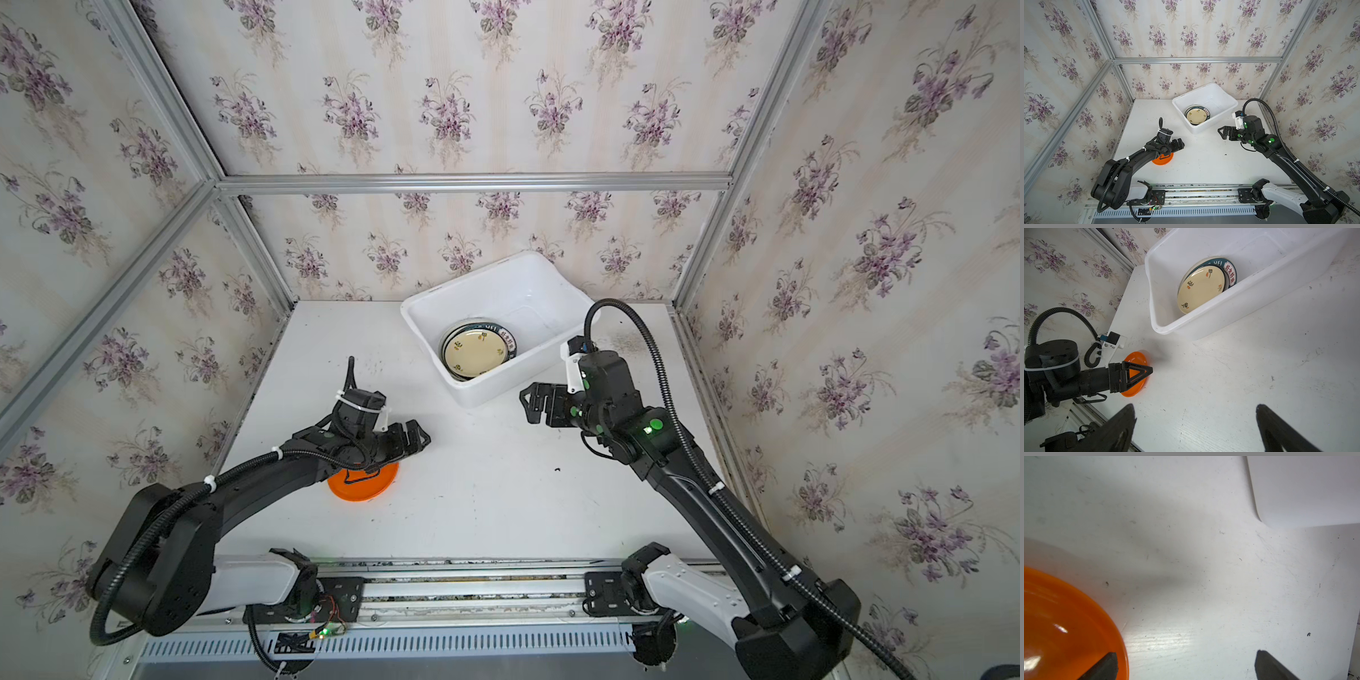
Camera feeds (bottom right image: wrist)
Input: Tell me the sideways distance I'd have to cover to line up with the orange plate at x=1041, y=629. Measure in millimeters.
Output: 89 millimeters left or so.
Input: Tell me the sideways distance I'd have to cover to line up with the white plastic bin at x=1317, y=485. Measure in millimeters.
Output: 98 millimeters right or so.
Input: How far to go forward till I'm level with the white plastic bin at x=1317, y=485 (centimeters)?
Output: 6.1 centimeters.
